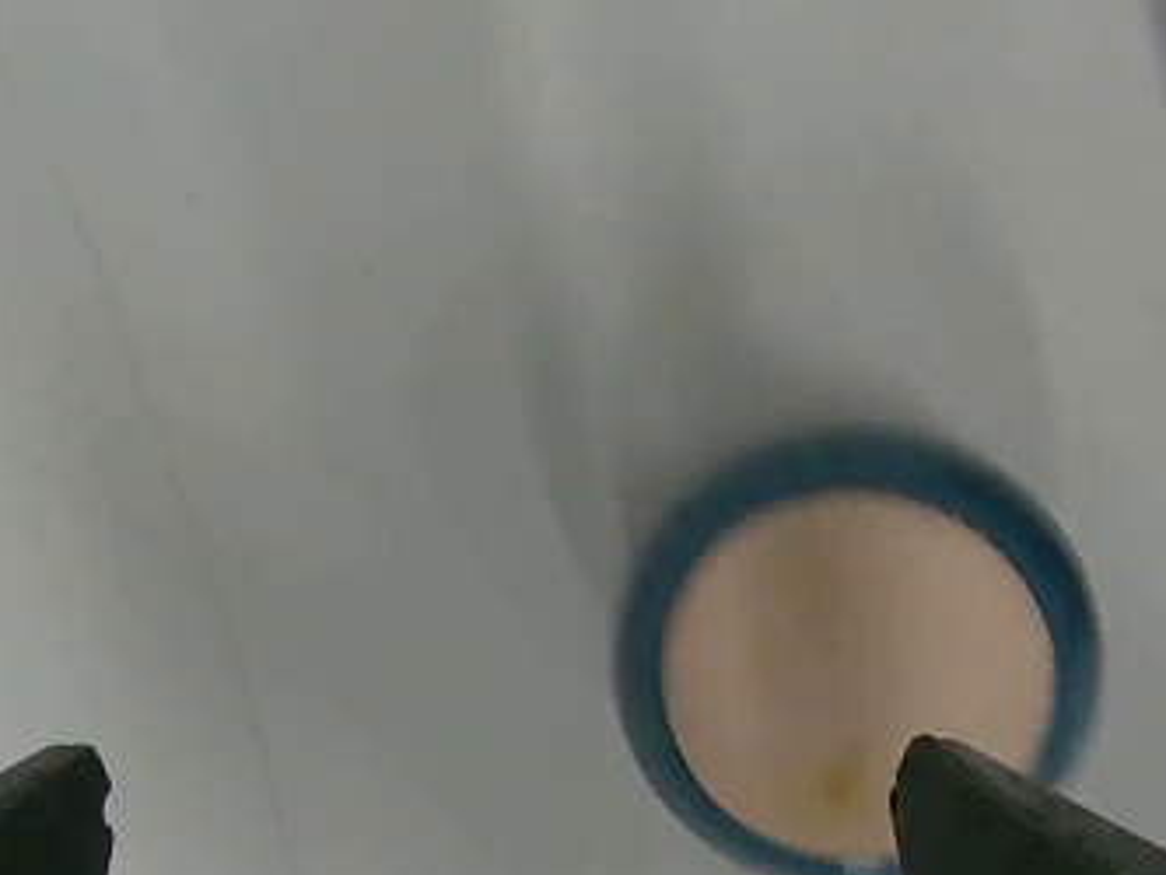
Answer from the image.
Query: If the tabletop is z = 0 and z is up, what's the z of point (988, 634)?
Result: 63 millimetres
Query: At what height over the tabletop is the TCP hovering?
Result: 147 millimetres
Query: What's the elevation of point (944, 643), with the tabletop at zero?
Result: 64 millimetres
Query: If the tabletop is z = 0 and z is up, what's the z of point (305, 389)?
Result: 0 millimetres
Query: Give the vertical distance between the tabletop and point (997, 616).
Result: 63 millimetres
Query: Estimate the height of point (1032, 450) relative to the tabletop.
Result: 0 millimetres
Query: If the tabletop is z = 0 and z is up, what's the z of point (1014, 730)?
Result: 63 millimetres
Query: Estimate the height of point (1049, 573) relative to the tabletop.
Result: 54 millimetres
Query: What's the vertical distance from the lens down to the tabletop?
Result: 290 millimetres
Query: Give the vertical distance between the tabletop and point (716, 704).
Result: 63 millimetres
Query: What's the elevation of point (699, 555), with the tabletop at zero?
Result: 59 millimetres
